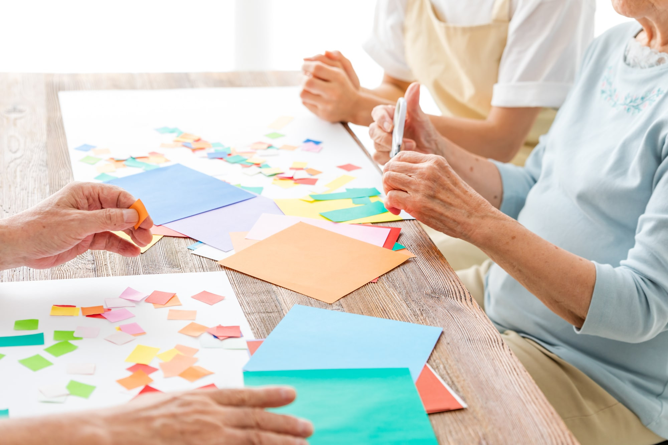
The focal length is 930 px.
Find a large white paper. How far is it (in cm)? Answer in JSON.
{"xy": [210, 124], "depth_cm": 155.1}
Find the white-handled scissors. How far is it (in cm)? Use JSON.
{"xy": [398, 127], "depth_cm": 136.6}
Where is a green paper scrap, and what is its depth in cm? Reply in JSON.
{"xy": [347, 194], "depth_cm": 134.0}
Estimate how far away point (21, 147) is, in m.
1.43
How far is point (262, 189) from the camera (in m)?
1.34
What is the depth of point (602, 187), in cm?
127.6
